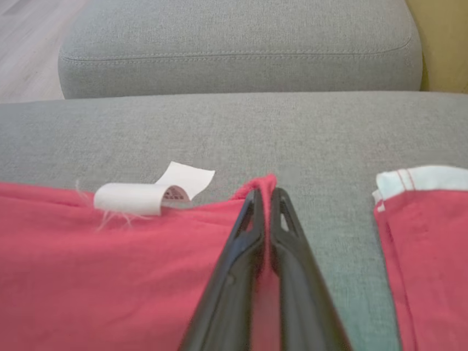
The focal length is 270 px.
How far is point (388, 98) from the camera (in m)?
0.25
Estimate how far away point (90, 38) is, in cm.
37.3
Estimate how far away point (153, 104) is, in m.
0.26
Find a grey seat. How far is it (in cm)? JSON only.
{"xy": [210, 24], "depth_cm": 35.7}
